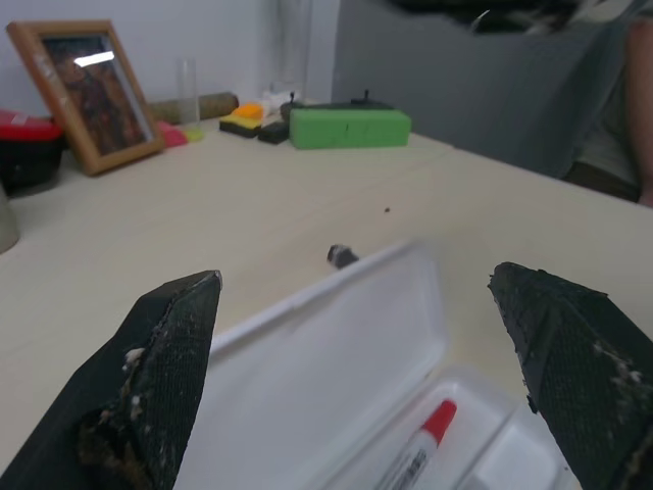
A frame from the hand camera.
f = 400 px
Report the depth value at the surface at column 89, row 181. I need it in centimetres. approximately 47.6 cm
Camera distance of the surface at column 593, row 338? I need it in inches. approximately 2.6 in
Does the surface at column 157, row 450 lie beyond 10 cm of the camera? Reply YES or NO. NO
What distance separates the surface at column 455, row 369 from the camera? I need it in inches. approximately 10.9 in
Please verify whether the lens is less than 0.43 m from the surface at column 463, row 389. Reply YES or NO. YES
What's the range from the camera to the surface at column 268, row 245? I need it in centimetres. approximately 38.8 cm
